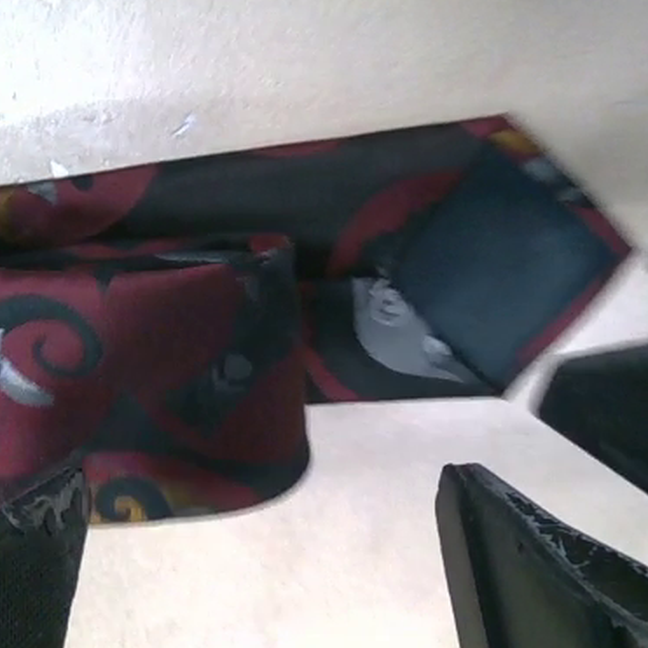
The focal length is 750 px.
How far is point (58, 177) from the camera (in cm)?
20.2
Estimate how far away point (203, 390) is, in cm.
16.3
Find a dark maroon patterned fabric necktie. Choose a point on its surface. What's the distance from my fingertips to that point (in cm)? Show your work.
Where the fingertips would meet: at (277, 482), depth ≈ 14.8 cm
Dark maroon patterned fabric necktie: at (144, 304), depth ≈ 15.0 cm
Forward = object depth − fingertip depth = 15.0 − 14.8 = 0.2 cm
Right of the fingertips ≈ -2.7 cm
Down from the fingertips ≈ -3.5 cm
Total distance = √(forward² + right² + down²) = √(0.2² + (-2.7)² + (-3.5)²) = 4.4 cm
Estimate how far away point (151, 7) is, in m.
0.190
